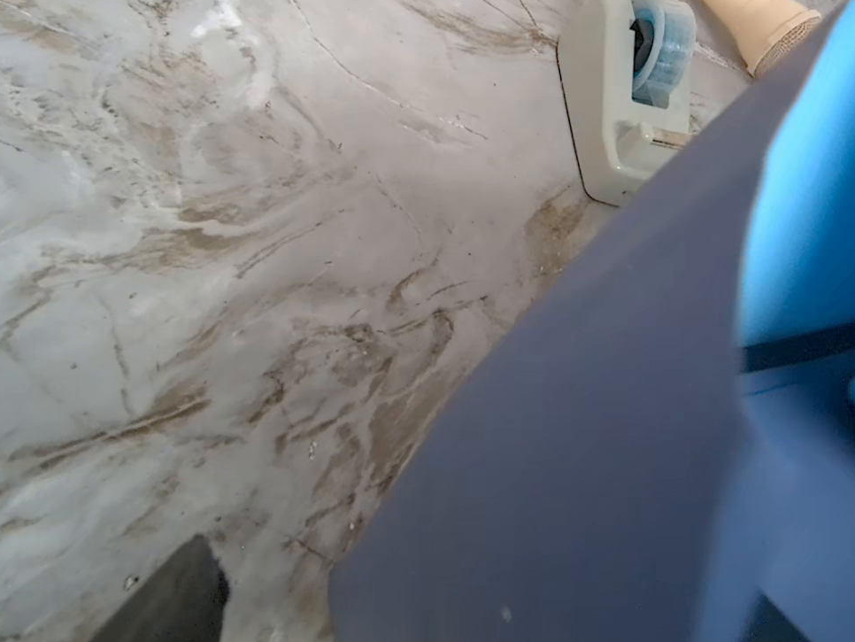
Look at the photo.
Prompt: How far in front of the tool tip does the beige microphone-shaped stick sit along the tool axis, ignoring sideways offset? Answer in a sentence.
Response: The forward offset of the beige microphone-shaped stick from the gripper's fingertips along the tool axis is 33.5cm.

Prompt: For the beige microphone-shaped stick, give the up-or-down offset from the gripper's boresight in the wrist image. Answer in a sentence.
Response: Looking through the wrist camera, the vertical separation between the gripper's forward line and the beige microphone-shaped stick is 3.1cm up.

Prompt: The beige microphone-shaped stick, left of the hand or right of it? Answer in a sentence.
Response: Relative to my fingers, the beige microphone-shaped stick is on my right.

